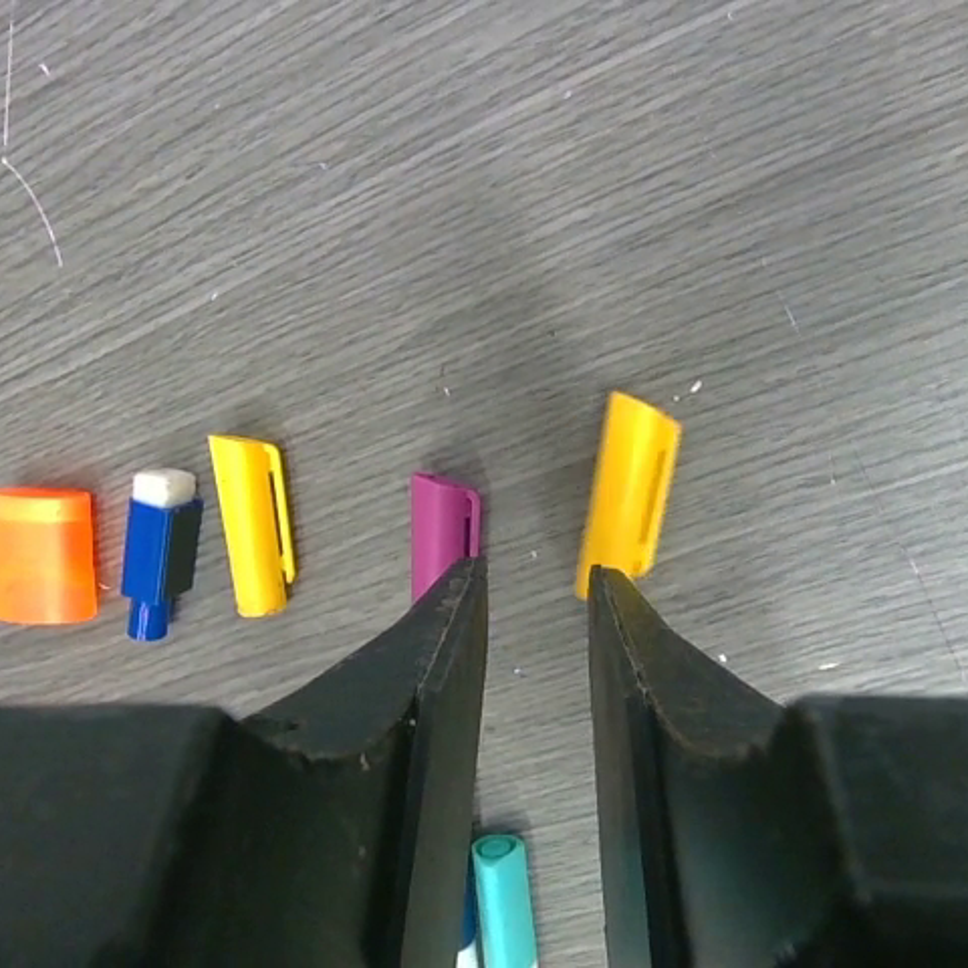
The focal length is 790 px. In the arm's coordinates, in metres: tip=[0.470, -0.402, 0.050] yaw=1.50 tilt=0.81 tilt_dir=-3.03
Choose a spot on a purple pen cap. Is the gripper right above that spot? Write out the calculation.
Purple pen cap: at (444, 505)
Spot straight below the gripper: (554, 555)
Error right in the picture ≈ -0.022 m
Error up in the picture ≈ 0.011 m
Picture right, in the arm's axes = (cos(yaw), sin(yaw)) = (cos(1.50), sin(1.50)) = (0.071, 0.997)
Picture up, in the arm's axes = (-sin(yaw), cos(yaw)) = (-0.997, 0.071)
Move = error right · picture right + error up · picture up = -0.022 · (0.071, 0.997) + 0.011 · (-0.997, 0.071) = (-0.013, -0.021) m
Goal = tip + move = (0.470, -0.402) + (-0.013, -0.021) = (0.457, -0.423) m
Distance to move = √((-0.013)² + (-0.021)²) = 0.025 m
Lined up (within 0.02 m)? 0.025 ≥ 0.02, so no
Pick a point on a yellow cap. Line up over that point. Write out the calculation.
Yellow cap: at (640, 438)
Spot straight below the gripper: (554, 555)
Error right in the picture ≈ 0.019 m
Error up in the picture ≈ 0.025 m
Picture right, in the arm's axes = (cos(yaw), sin(yaw)) = (cos(1.50), sin(1.50)) = (0.071, 0.997)
Picture up, in the arm's axes = (-sin(yaw), cos(yaw)) = (-0.997, 0.071)
Move = error right · picture right + error up · picture up = 0.019 · (0.071, 0.997) + 0.025 · (-0.997, 0.071) = (-0.024, 0.021) m
Goal = tip + move = (0.470, -0.402) + (-0.024, 0.021) = (0.446, -0.381) m
Distance to move = √((-0.024)² + 0.021²) = 0.032 m
Already lined up (within 0.02 m)? 0.032 ≥ 0.02, so no
